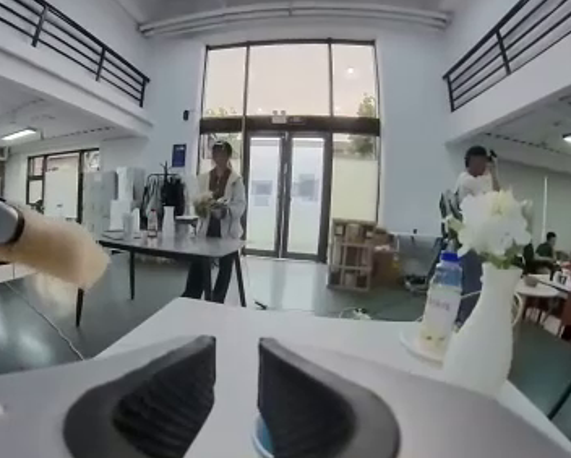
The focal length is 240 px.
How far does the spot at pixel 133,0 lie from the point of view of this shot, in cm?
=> 305.5 cm
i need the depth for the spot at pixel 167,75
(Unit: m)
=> 4.147 m
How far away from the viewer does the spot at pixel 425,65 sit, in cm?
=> 384.7 cm
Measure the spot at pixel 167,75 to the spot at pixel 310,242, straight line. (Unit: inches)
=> 176.4 in
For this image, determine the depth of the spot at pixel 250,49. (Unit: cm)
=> 425.8 cm
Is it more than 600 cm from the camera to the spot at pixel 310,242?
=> No
